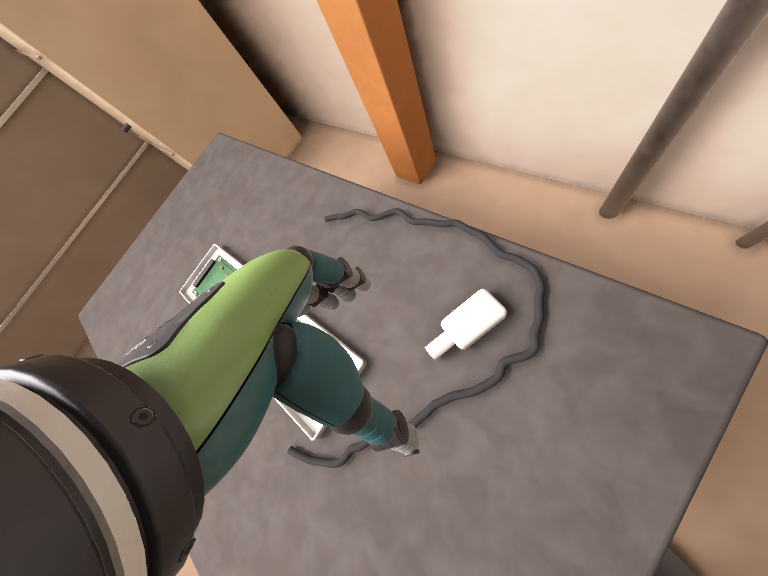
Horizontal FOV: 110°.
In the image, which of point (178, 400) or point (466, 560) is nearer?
point (178, 400)

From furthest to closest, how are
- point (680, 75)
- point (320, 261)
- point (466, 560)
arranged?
1. point (680, 75)
2. point (466, 560)
3. point (320, 261)

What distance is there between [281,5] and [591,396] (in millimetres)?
1886

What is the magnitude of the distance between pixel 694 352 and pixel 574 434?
0.19 m

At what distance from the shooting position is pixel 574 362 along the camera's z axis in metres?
0.41

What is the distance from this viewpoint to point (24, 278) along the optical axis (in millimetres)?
1773

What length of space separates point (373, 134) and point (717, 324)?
5.982ft

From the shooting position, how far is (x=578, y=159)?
1.08 metres

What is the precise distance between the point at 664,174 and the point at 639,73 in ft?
1.29

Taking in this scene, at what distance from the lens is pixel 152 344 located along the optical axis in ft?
0.24

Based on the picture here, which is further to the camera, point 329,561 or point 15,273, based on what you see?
point 15,273

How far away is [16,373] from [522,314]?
50.3cm

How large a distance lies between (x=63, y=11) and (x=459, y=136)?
5.518ft

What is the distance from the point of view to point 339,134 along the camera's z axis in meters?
1.90

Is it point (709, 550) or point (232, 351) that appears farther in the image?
point (709, 550)

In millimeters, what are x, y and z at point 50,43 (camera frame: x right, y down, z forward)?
(-1310, -960, 1057)

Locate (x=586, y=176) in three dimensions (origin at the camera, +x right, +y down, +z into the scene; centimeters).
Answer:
(85.2, -46.9, 113.3)

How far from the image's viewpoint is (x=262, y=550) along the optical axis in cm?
47.8

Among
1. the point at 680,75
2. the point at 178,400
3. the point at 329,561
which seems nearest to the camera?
the point at 178,400

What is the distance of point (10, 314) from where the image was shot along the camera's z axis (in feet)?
5.85

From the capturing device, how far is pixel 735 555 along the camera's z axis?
73.2 cm

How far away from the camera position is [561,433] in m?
0.38

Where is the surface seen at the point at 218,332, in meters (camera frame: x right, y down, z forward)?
(-0.048, 0.013, 0.078)
